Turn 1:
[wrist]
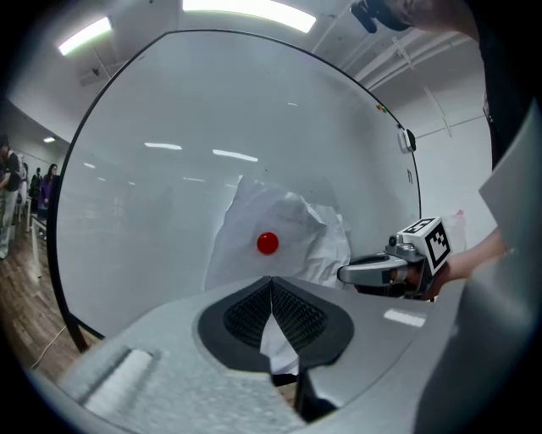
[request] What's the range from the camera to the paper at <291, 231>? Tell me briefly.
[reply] Estimated at 188mm.
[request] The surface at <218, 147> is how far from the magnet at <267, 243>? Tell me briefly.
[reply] Around 157mm, point to point.
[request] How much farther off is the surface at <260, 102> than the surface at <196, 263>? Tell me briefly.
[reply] by 40mm
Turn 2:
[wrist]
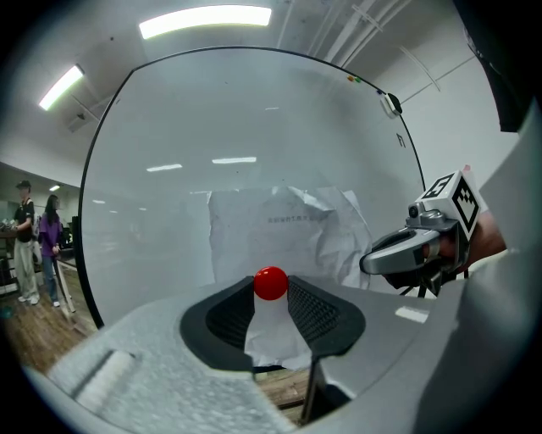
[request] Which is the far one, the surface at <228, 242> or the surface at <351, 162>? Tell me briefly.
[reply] It's the surface at <351, 162>.
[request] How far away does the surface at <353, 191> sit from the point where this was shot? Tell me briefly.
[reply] It's about 259mm away.
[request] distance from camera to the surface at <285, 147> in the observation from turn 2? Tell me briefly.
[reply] 236mm, roughly.
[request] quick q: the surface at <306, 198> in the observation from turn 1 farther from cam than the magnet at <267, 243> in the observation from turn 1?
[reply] yes
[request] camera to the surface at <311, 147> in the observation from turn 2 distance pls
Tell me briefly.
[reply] It's 247mm away.
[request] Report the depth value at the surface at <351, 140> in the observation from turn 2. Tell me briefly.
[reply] The depth is 273mm.
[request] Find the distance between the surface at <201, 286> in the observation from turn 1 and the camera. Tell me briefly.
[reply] 149mm or so.
